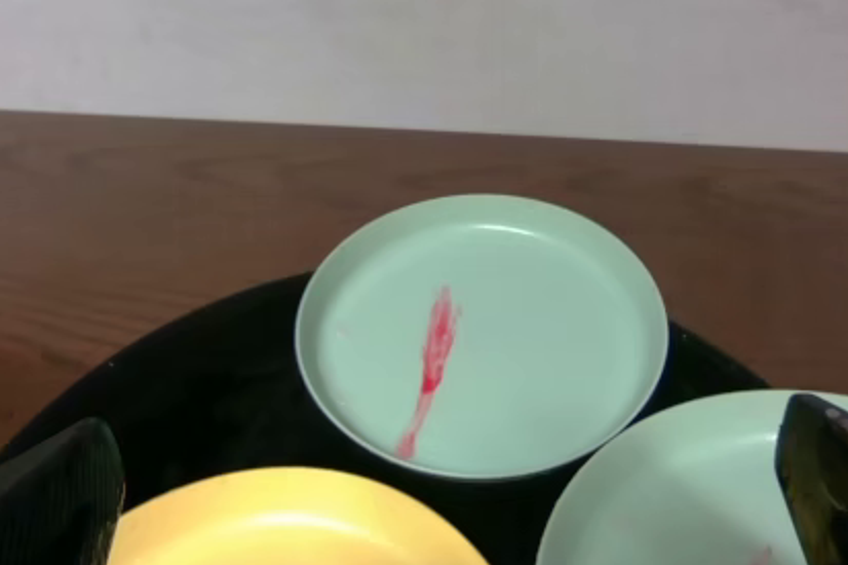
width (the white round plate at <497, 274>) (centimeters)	18.1
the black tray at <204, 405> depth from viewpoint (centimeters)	33.0
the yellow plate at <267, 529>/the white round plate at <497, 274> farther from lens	white round plate
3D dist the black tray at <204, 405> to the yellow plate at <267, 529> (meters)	0.084
